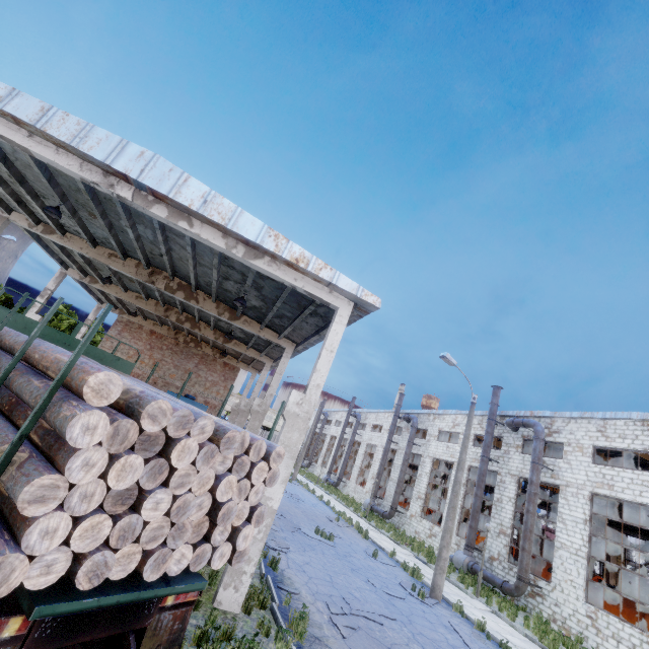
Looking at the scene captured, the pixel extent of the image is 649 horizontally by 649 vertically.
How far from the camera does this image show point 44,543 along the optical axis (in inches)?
107

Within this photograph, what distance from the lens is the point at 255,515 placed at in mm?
4746

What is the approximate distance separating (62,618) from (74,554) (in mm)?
829

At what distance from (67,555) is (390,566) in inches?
681

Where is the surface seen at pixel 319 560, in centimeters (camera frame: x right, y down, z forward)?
(-18, 921, 1268)

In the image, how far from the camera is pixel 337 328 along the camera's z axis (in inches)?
372

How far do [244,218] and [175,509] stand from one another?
719 cm

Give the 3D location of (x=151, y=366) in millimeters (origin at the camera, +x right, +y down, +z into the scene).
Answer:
(-13920, 3388, 26125)

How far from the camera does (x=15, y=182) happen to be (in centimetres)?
1054

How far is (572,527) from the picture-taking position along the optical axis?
1773cm

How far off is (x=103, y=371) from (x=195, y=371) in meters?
25.8

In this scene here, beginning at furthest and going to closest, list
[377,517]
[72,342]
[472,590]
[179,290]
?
[377,517] → [472,590] → [179,290] → [72,342]

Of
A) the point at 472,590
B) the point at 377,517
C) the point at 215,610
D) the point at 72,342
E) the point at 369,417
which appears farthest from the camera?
the point at 369,417

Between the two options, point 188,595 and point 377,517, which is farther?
point 377,517

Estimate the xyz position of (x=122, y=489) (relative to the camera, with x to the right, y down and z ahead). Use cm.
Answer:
(-197, 161, 316)

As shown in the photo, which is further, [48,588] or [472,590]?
[472,590]

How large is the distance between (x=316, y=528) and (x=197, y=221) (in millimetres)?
15524

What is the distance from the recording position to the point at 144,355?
85.8 feet

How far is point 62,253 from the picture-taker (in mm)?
15992

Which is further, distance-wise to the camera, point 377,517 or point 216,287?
point 377,517

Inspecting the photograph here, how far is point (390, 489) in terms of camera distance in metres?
33.6

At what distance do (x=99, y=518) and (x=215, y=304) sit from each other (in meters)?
13.0

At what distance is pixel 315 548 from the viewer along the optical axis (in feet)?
46.1
